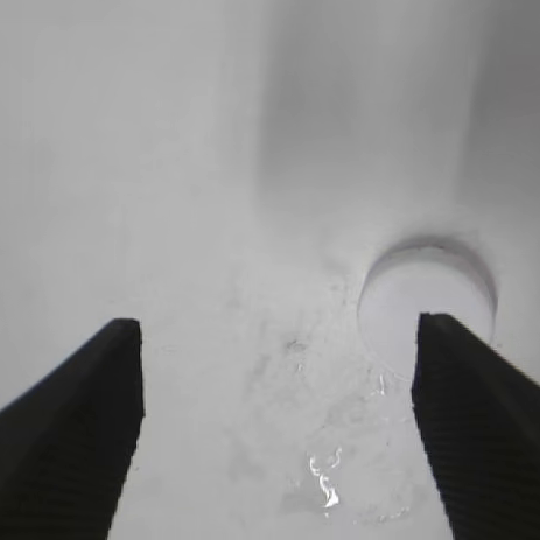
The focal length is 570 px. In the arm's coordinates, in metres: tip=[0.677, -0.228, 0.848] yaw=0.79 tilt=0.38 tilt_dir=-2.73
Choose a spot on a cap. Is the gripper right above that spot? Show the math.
Cap: at (427, 295)
Spot straight below the gripper: (348, 261)
Gap right in the picture ≈ 0.025 m
Gap up in the picture ≈ -0.009 m
Picture right, in the arm's axes = (cos(yaw), sin(yaw)) = (cos(0.79), sin(0.79)) = (0.704, 0.710)
Picture up, in the arm's axes = (-sin(yaw), cos(yaw)) = (-0.710, 0.704)
Move = gap right * picture right + gap up * picture up = 0.025 * (0.704, 0.710) + (-0.009) * (-0.710, 0.704) = (0.024, 0.011) m
Goal = tip + move = (0.677, -0.228) + (0.024, 0.011) = (0.701, -0.217) m
Length of the move = sqrt(0.024^2 + 0.011^2) = 0.026 m
Lined up (within 0.02 m)? 0.026 >= 0.02, so no
